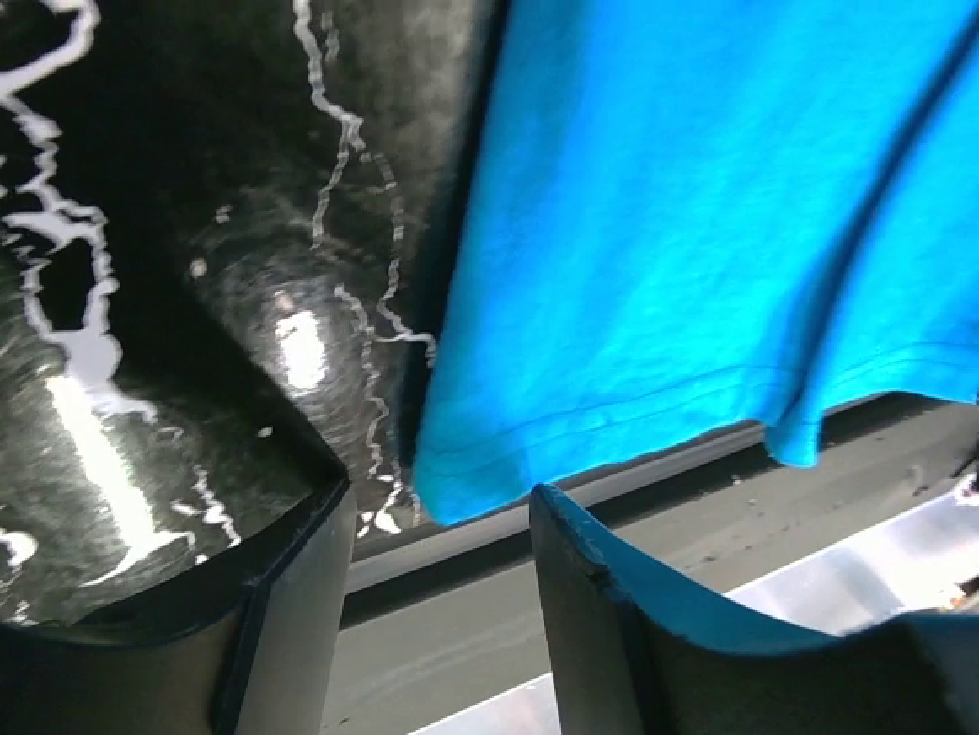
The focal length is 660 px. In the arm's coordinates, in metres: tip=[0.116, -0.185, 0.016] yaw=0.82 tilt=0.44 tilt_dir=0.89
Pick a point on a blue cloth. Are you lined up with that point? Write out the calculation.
Blue cloth: at (722, 231)
Going straight down, the gripper lands at: (437, 495)
Offset right in the picture ≈ 0.065 m
Offset up in the picture ≈ 0.051 m
Picture right, in the arm's axes = (cos(yaw), sin(yaw)) = (cos(0.82), sin(0.82)) = (0.682, 0.731)
Picture up, in the arm's axes = (-sin(yaw), cos(yaw)) = (-0.731, 0.682)
Move = offset right × picture right + offset up × picture up = 0.065 × (0.682, 0.731) + 0.051 × (-0.731, 0.682) = (0.007, 0.082) m
New position = tip + move = (0.116, -0.185) + (0.007, 0.082) = (0.123, -0.103) m
Length of the move = √(0.007² + 0.082²) = 0.082 m
Lined up (within 0.02 m)? 0.082 ≥ 0.02, so no
